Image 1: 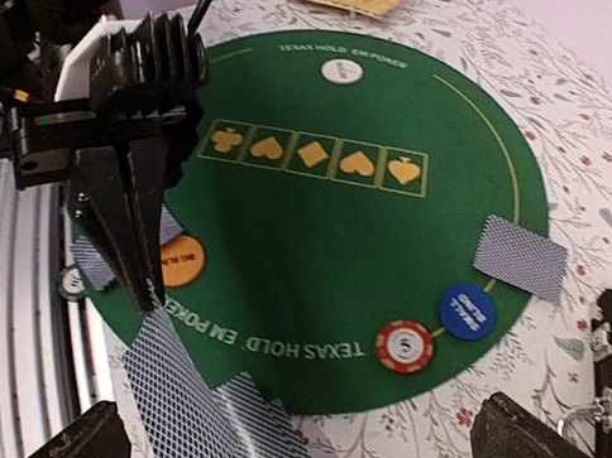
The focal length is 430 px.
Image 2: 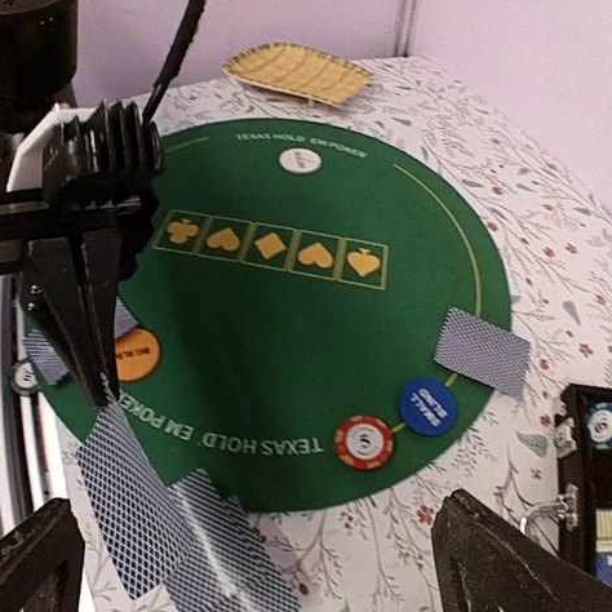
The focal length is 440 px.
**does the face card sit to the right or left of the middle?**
right

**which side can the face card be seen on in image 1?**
right

